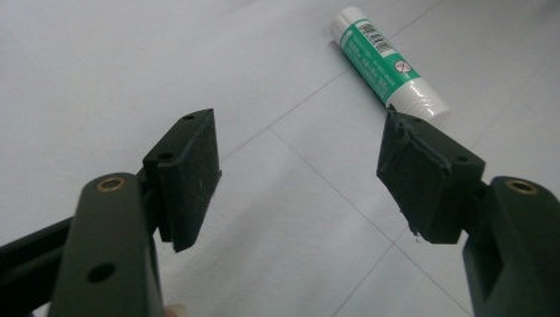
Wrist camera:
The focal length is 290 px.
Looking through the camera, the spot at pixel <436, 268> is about 0.14 m away.
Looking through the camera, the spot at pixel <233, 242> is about 0.14 m away.
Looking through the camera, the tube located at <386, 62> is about 0.17 m away.
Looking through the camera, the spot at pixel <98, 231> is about 0.06 m away.
